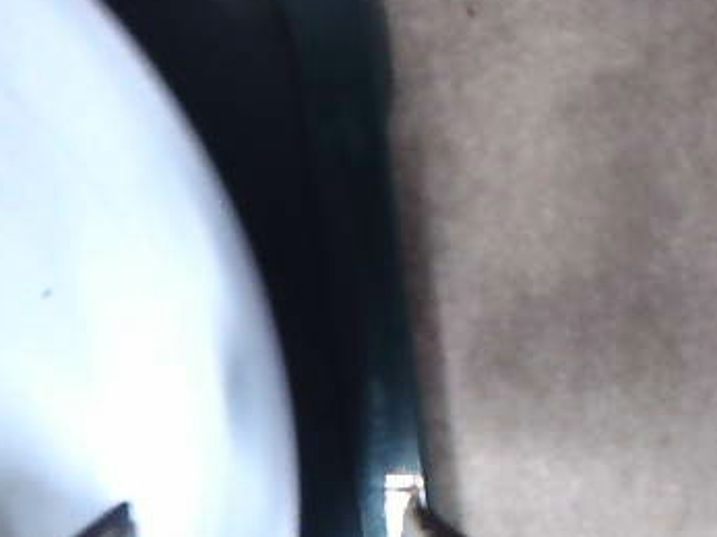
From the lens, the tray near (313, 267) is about 15 cm away.
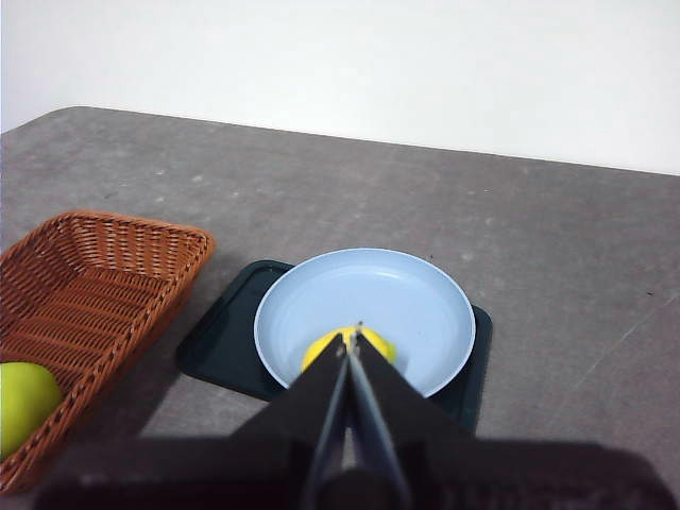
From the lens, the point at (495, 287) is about 51 cm away.
